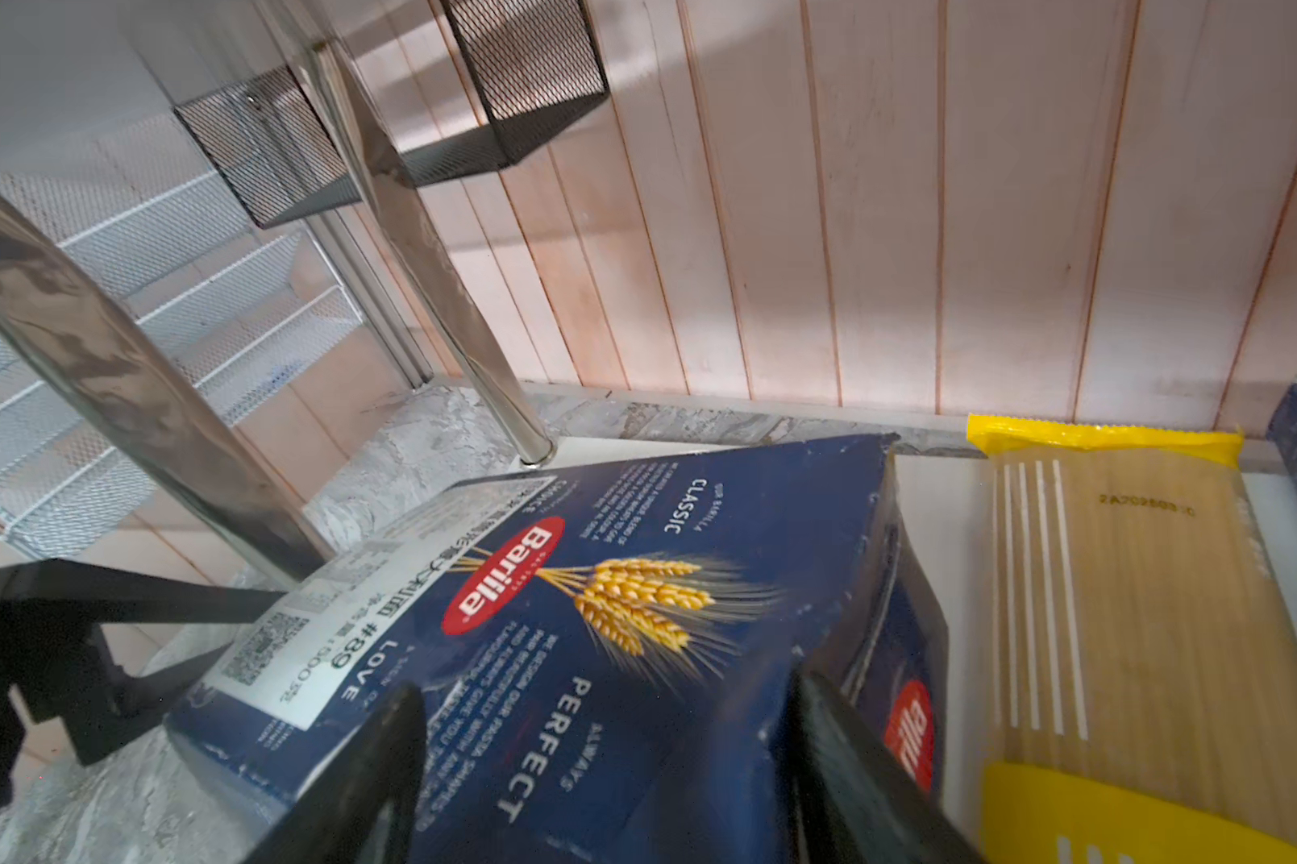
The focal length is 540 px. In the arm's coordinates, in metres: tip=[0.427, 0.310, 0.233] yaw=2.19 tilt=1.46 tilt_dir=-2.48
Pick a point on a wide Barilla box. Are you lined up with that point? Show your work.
Wide Barilla box: pixel (597, 608)
Going straight down, the gripper lands at: (598, 723)
Offset right in the image ≈ -0.003 m
Offset up in the image ≈ 0.029 m
Image right, in the arm's axes = (cos(yaw), sin(yaw)) = (cos(2.19), sin(2.19)) = (-0.580, 0.814)
Image up, in the arm's axes = (-sin(yaw), cos(yaw)) = (-0.814, -0.580)
Move = offset right × image right + offset up × image up = -0.003 × (-0.580, 0.814) + 0.029 × (-0.814, -0.580) = (-0.022, -0.019) m
Goal = tip + move = (0.427, 0.310) + (-0.022, -0.019) = (0.405, 0.291) m
Distance to move = √((-0.022)² + (-0.019)²) = 0.029 m
Lined up (within 0.02 m)? 0.029 ≥ 0.02, so no
